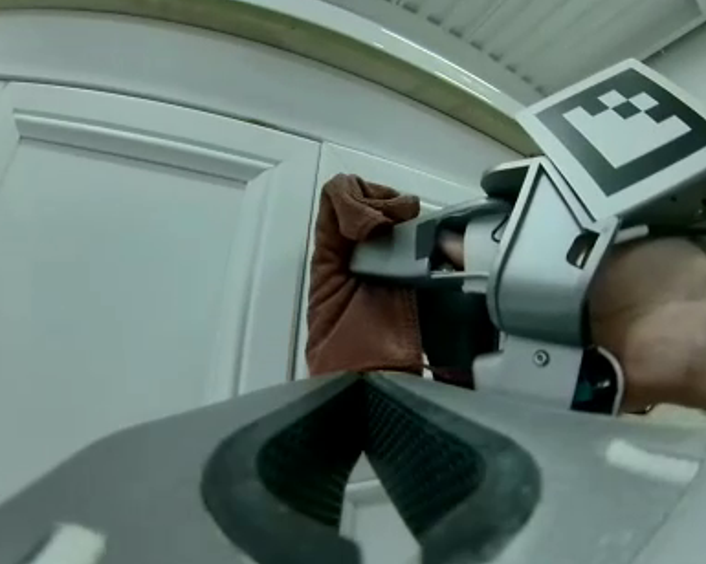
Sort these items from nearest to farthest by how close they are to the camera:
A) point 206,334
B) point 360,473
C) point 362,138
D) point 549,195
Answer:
point 549,195 < point 206,334 < point 360,473 < point 362,138

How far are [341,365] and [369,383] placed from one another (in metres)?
0.05

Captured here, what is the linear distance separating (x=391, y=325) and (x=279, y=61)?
0.25 meters

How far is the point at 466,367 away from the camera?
0.13 meters

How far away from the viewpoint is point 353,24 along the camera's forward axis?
19.3 cm

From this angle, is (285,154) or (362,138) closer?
(285,154)

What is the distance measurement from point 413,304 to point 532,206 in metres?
0.08

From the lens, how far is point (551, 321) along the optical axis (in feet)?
0.24

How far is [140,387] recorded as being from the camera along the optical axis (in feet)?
0.49

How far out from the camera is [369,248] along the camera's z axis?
152 millimetres

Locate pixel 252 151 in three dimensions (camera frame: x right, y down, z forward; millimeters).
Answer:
(-76, -96, 184)

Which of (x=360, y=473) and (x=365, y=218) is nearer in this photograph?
(x=365, y=218)

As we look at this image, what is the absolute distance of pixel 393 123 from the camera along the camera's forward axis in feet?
0.79

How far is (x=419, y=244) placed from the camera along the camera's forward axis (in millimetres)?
126

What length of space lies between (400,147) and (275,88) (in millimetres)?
127

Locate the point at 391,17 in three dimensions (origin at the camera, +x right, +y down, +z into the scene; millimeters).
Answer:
(293, -1959, 1479)

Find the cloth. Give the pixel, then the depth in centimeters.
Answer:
(360, 288), 16.3 centimeters

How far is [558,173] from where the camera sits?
0.07 meters
